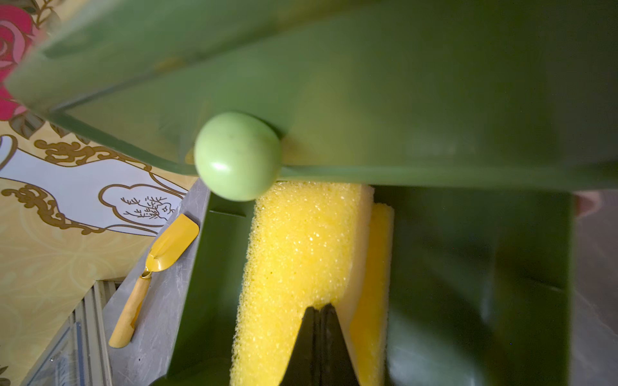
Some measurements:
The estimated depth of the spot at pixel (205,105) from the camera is 0.060 metres.
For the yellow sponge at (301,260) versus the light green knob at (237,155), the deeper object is the yellow sponge.
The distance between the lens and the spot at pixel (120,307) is 0.380 metres.
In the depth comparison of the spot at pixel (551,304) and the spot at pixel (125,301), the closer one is the spot at pixel (551,304).
